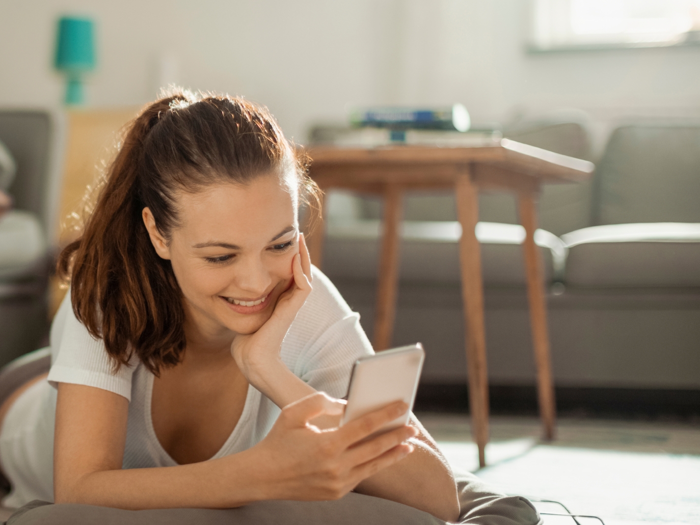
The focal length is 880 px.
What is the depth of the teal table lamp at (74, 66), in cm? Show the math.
Opposite edges: (74, 16), (74, 105)
Physical size ~ 37.6 cm
Size in the image = 105 - 16 = 89 px
Depth = focal length * physical size / size in the image = 880 * 37.6 / 89 = 371.8 cm
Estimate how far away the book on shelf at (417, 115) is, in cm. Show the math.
Opposite edges: (354, 114), (470, 118)
Physical size ~ 23.4 cm
Size in the image = sqrt((470 - 354)**2 + (118 - 114)**2) = 116 px
Depth = focal length * physical size / size in the image = 880 * 23.4 / 116 = 177.5 cm
